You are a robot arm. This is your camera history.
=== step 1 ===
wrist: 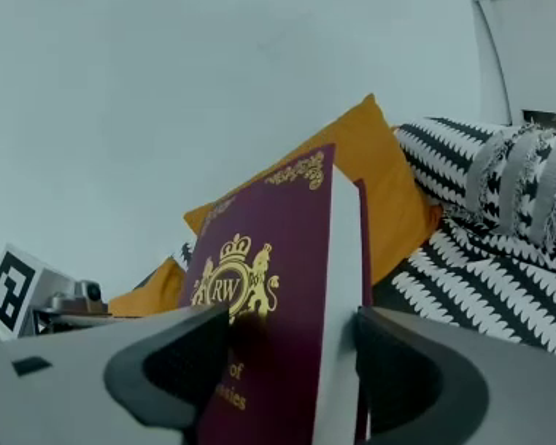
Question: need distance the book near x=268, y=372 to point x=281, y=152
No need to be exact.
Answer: 583mm

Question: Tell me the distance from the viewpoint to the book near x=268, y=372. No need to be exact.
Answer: 101mm

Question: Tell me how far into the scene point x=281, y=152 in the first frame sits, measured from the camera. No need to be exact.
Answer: 613mm

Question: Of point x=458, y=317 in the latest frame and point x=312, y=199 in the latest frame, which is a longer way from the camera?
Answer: point x=458, y=317 in the latest frame

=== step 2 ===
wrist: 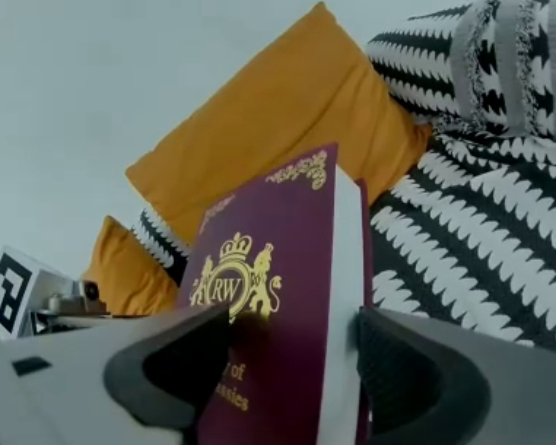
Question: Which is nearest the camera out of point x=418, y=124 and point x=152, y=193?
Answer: point x=418, y=124

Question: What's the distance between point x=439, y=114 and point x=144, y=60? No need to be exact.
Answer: 663mm

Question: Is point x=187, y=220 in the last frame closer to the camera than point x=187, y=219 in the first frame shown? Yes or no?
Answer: yes

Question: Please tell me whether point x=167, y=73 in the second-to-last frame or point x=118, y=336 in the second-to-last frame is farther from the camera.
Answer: point x=167, y=73 in the second-to-last frame

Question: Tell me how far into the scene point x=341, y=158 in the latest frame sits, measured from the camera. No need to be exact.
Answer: 340mm

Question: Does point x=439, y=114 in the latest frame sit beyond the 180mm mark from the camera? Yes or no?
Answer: yes

